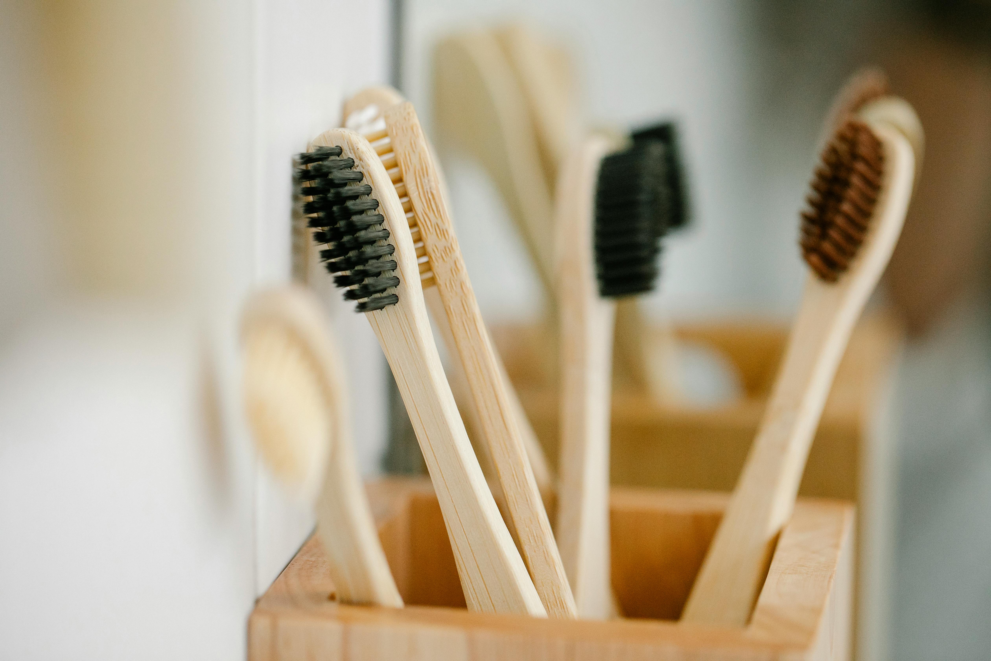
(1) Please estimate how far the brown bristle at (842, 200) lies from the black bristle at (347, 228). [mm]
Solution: Looks like 109 millimetres.
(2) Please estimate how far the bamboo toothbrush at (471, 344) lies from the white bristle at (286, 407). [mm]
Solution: Looks like 53 millimetres.
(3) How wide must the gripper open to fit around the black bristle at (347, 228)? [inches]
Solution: I'd estimate 0.4 inches.
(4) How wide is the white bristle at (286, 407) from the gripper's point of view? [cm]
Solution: Close to 1.1 centimetres.
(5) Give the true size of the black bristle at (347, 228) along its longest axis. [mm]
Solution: About 27 millimetres, I think.
